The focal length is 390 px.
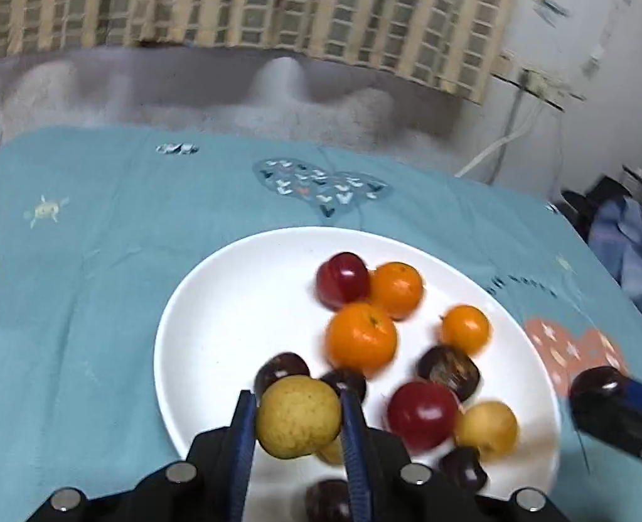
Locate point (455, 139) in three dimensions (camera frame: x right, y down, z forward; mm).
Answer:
(391, -356, 1035)

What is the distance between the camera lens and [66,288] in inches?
8.87

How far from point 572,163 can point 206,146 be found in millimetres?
1227

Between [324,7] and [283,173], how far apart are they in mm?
536

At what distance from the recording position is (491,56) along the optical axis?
76.6cm

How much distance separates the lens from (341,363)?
213mm

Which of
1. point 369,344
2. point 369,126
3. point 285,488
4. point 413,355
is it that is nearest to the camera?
point 285,488

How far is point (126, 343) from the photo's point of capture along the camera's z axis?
0.206 metres

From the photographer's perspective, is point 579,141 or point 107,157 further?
point 579,141

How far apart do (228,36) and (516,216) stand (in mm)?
630

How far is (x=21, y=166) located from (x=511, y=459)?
541mm

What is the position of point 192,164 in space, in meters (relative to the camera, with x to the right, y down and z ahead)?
(-0.142, -0.112, 0.411)

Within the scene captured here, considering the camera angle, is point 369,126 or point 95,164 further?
point 369,126

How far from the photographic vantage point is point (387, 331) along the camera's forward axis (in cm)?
21.8

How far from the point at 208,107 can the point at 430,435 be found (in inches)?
36.10

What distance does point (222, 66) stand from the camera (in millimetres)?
828

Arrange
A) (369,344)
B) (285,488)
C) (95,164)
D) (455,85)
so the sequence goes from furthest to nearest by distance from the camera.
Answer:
(455,85) > (95,164) > (369,344) > (285,488)

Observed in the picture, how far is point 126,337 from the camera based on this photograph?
209 mm

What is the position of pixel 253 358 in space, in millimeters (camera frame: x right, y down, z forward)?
(-40, 58, 222)

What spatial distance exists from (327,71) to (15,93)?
0.826 metres

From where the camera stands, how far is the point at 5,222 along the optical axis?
26.1 centimetres

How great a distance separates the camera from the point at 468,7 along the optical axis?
72.4cm
